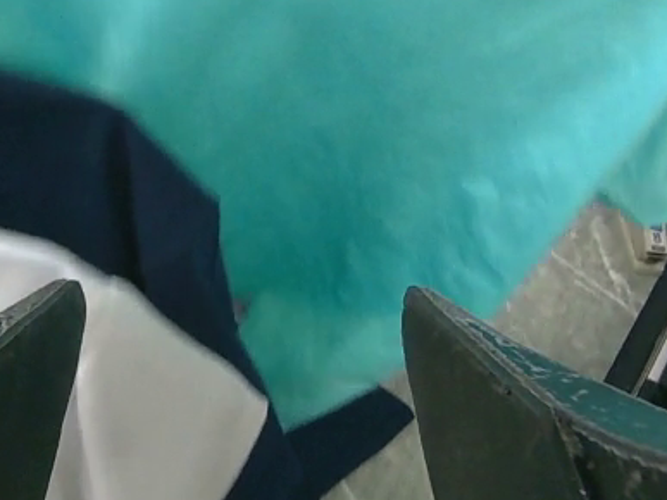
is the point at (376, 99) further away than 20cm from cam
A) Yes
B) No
A
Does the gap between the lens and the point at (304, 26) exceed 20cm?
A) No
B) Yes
B
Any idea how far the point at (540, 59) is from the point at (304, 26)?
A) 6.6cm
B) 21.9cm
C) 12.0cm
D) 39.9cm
C
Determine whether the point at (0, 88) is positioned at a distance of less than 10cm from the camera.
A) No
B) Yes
A
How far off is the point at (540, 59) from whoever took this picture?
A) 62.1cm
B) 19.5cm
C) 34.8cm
C
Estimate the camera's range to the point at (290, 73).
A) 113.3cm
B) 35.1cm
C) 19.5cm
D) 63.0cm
B
